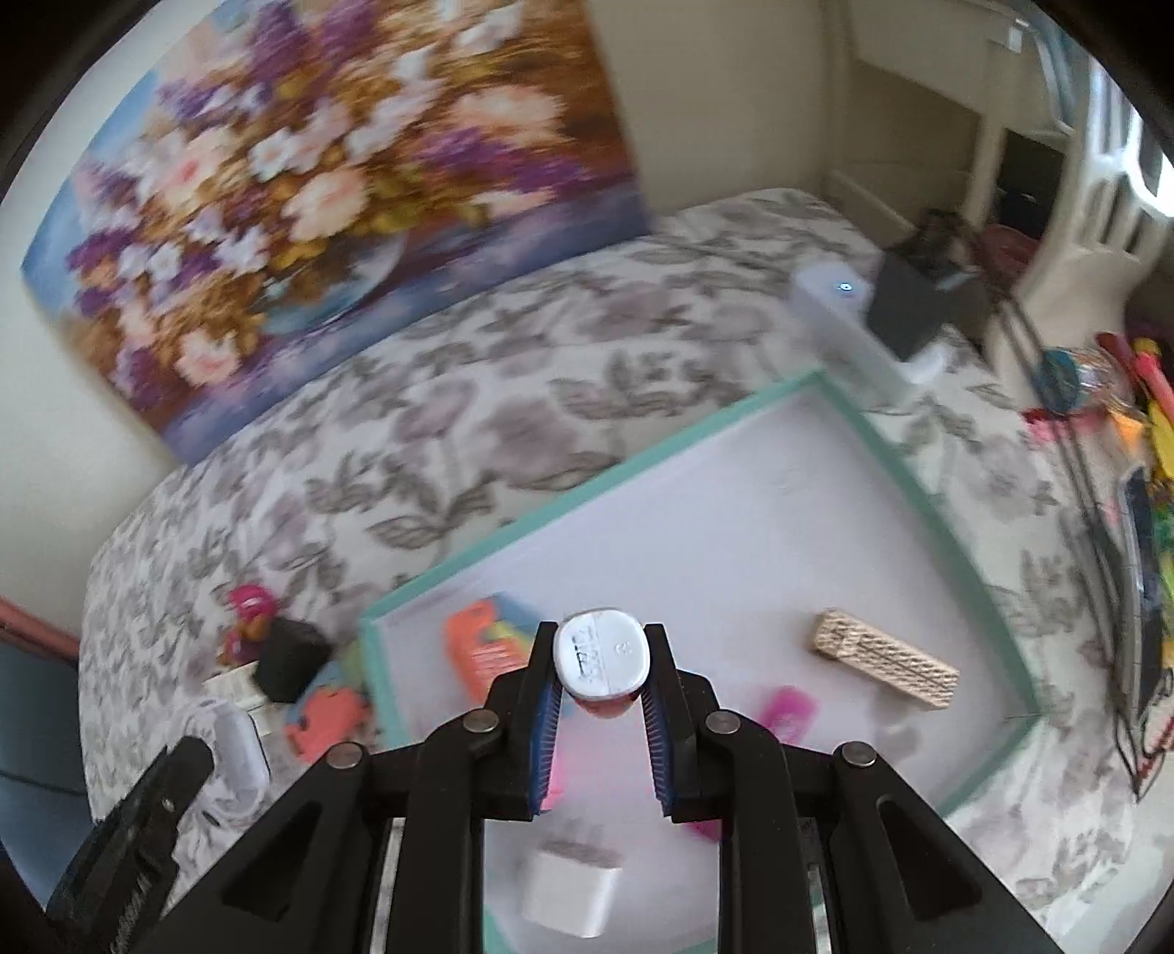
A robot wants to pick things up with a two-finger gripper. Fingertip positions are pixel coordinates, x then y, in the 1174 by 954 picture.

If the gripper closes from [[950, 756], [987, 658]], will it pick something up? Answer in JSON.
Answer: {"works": false, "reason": "misses"}

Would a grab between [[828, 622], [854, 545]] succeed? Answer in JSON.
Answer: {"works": false, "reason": "finger_hits_object"}

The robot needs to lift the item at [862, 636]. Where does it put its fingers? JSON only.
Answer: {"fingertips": [[864, 703], [896, 624]]}

